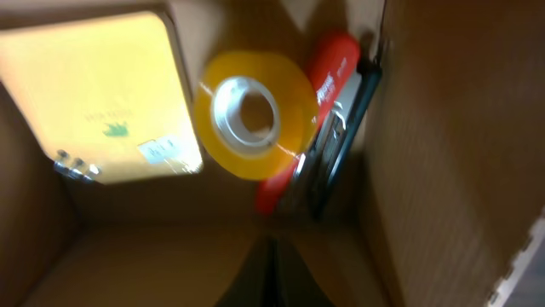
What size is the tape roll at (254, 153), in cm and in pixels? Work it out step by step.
Actual size ≈ 5.7 cm
Edges: (252, 179), (259, 53)
Size in pixels = sqrt((259 - 252)^2 + (179 - 53)^2) = 126 px
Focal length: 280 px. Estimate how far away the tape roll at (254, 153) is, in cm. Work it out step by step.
Distance = focal length * actual size / size in pixels = 280 * 5.7 / 126 = 12.7 cm
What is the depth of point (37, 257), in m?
0.148
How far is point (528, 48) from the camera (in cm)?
6.1
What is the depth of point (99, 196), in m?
0.174
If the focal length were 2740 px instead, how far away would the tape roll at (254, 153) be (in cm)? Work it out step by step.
Distance = focal length * actual size / size in pixels = 2740 * 5.7 / 126 = 124.0 cm
